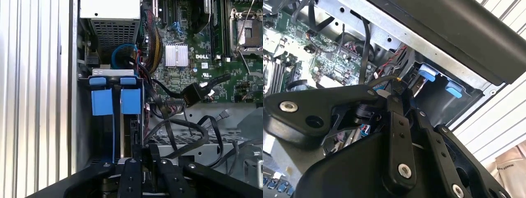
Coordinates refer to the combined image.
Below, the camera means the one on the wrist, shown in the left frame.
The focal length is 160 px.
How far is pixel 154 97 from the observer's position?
20.8 cm

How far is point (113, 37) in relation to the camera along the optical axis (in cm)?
20.8

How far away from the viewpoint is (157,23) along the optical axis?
318mm

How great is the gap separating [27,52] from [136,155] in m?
0.316

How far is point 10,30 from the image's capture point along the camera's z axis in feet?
1.047

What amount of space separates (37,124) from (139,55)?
241 millimetres

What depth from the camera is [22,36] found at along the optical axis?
12.62 inches

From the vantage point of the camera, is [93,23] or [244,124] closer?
[93,23]

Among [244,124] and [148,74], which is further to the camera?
[244,124]

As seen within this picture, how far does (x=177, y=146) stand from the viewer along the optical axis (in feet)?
0.756

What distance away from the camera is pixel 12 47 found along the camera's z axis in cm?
31.8

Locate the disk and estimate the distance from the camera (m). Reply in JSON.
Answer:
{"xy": [130, 102], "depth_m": 0.172}

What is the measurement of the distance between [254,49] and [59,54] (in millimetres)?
392

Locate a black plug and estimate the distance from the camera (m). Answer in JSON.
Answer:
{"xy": [193, 93], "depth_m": 0.121}

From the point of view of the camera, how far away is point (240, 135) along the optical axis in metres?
0.285

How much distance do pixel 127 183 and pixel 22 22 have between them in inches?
14.87

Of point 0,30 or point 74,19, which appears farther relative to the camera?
point 0,30

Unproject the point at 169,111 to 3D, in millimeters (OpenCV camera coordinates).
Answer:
(71, 20, 302)

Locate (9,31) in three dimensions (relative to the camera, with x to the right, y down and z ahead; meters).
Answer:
(-0.242, -0.136, 0.319)
